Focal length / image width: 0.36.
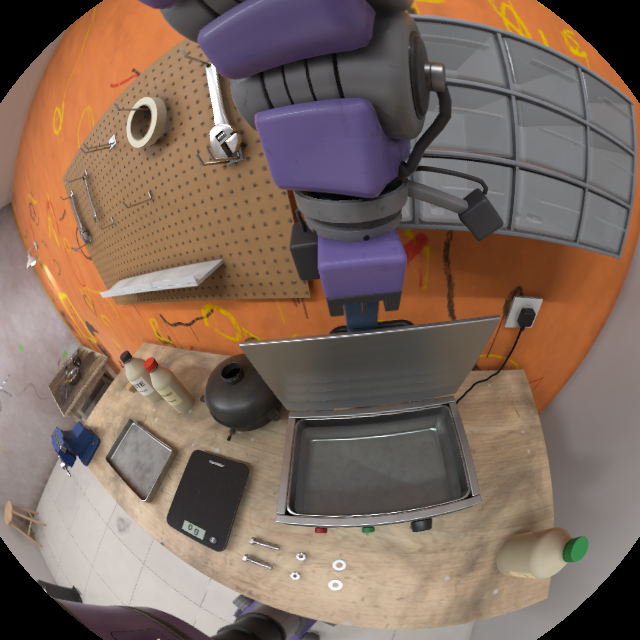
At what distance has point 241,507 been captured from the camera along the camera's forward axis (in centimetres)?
35.7

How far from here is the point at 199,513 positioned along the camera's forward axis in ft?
1.07

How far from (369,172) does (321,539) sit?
513 mm

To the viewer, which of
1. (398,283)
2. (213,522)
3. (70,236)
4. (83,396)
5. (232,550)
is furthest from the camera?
(83,396)

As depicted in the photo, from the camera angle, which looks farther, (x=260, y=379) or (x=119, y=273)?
(x=119, y=273)

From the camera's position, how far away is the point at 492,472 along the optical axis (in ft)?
1.03

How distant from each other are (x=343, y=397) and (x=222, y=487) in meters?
0.36

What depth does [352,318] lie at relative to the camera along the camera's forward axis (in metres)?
0.20

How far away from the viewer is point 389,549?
25.7 centimetres

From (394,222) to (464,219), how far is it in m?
0.05

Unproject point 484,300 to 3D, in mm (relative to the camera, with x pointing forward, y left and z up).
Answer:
(399, -341, 40)

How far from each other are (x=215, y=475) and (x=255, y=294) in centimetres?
42.7

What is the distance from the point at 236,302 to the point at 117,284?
491mm

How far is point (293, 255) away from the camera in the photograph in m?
0.15

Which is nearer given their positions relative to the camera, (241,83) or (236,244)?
(241,83)

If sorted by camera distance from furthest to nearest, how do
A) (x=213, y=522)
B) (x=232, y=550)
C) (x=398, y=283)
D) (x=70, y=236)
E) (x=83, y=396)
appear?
(x=83, y=396) → (x=70, y=236) → (x=213, y=522) → (x=232, y=550) → (x=398, y=283)

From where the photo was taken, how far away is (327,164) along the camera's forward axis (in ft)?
0.28

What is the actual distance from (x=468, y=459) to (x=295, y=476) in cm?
24.6

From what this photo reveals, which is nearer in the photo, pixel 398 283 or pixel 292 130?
pixel 292 130

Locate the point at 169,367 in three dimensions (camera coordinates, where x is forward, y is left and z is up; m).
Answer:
(0.736, 0.565, -0.178)

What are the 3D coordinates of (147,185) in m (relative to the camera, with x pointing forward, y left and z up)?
(0.370, 0.398, 0.311)

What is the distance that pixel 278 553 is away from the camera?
275 mm

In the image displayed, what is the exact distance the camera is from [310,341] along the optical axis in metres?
0.21
